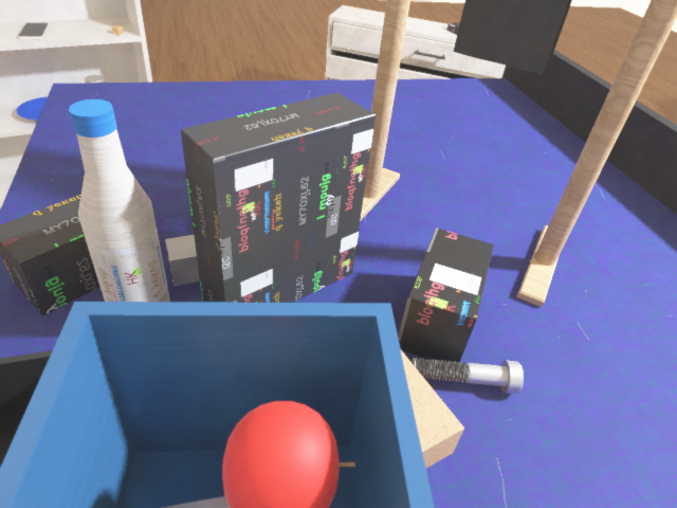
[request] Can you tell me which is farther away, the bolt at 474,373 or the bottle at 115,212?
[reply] the bolt
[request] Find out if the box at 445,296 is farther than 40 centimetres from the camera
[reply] yes
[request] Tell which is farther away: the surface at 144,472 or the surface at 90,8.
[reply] the surface at 90,8
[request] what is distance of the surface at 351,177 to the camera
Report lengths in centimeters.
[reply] 49.8 centimetres
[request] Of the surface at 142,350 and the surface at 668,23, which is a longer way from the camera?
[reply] the surface at 668,23
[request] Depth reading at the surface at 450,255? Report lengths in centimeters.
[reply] 52.3 centimetres
